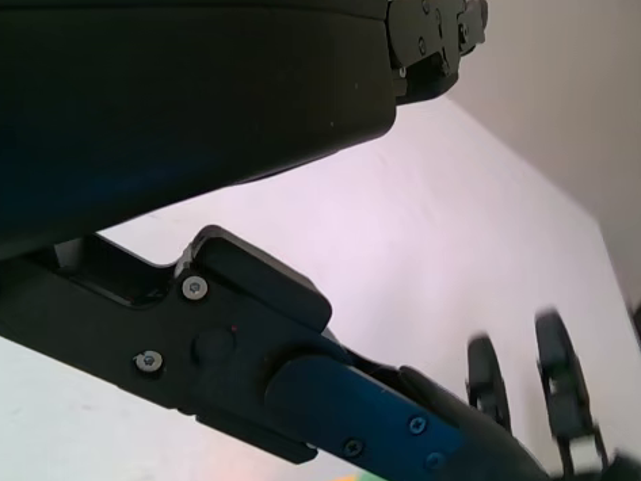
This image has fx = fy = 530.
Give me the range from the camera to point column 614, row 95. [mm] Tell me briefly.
The estimated depth of point column 614, row 95 from the camera is 691 mm.
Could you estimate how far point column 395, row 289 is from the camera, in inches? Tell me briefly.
Point column 395, row 289 lies at roughly 16.9 in from the camera.
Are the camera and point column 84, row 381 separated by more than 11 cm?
yep
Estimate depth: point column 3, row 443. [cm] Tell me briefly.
The estimated depth of point column 3, row 443 from the camera is 22.0 cm.
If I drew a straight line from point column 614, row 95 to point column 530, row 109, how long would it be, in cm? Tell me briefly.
As the crow flies, point column 614, row 95 to point column 530, row 109 is 10.9 cm.
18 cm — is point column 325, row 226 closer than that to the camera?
nope
